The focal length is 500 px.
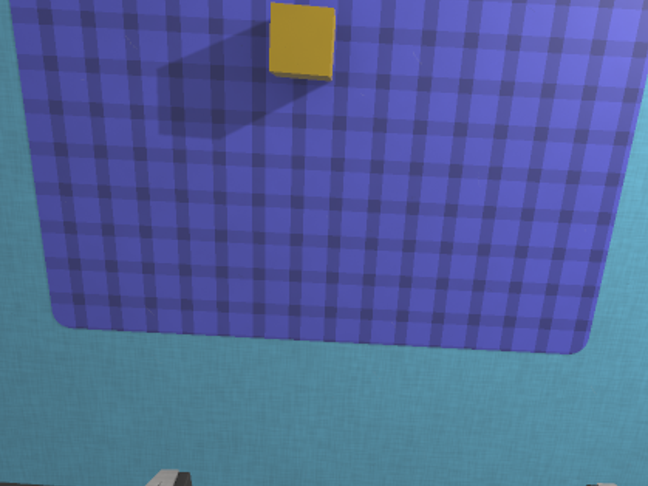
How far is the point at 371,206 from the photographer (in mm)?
329

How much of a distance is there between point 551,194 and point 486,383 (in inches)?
5.46

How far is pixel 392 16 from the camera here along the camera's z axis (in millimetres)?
304

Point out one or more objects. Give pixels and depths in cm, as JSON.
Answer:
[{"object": "cube", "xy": [302, 41], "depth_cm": 27.9}]

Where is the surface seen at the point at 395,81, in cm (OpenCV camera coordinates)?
(4.3, -9.6, 31.2)

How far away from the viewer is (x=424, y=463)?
0.370 m

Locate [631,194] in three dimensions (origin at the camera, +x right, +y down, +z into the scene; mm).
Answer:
(197, -30, 319)

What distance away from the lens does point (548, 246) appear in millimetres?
329

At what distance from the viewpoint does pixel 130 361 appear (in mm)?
362

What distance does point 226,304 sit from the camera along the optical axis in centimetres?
34.8

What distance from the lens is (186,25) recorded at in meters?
0.311

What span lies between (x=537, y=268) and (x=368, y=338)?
0.404 ft

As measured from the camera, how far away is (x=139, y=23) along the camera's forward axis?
312 millimetres
